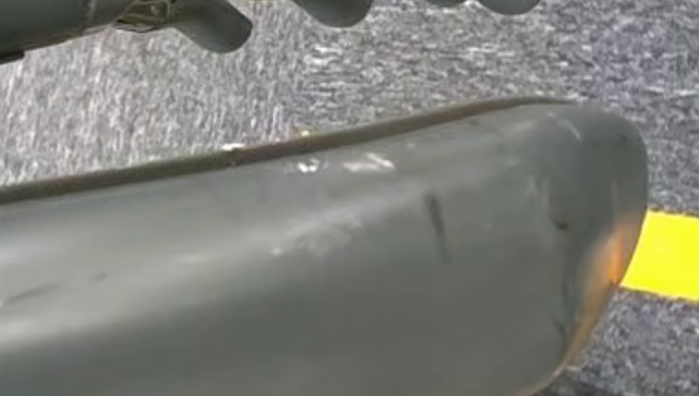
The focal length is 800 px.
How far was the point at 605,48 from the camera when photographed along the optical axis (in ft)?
2.151

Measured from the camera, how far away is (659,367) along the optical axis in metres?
0.616

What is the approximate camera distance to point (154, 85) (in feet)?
2.962

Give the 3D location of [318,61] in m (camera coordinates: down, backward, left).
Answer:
(-0.138, -0.800, 0.032)

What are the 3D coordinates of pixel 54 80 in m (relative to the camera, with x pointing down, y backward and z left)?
(-0.148, -0.986, 0.371)

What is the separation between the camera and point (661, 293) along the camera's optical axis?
618 mm

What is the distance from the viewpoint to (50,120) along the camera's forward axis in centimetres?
98.2

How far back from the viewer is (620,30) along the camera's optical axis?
651mm

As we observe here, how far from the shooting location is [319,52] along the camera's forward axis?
0.799 meters

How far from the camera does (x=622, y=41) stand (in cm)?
64.9

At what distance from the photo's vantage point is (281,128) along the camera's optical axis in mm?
818
